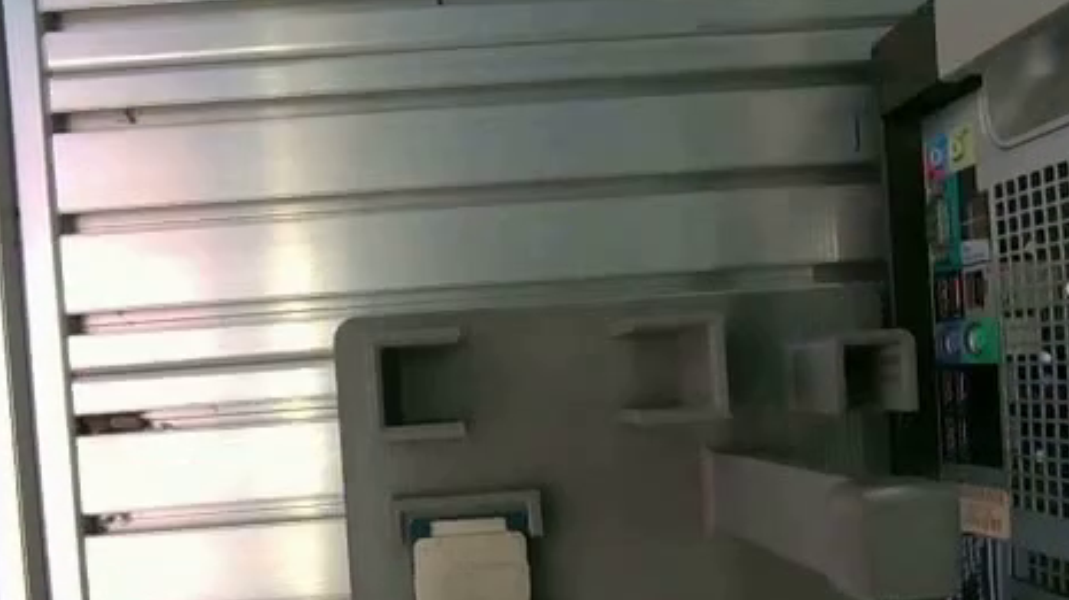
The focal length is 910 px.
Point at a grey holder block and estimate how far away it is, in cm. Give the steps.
Location: (863, 368)
Edge pixels: (790, 373), (915, 369)
Span in pixels = sqrt((915 - 790)^2 + (373 - 369)^2) = 125 px
Actual span ≈ 4.4 cm
Depth = focal length * actual span / span in pixels = 910 * 4.4 / 125 = 32.0 cm
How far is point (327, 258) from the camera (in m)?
0.358
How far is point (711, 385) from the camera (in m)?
0.321
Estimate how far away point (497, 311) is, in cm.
35.3
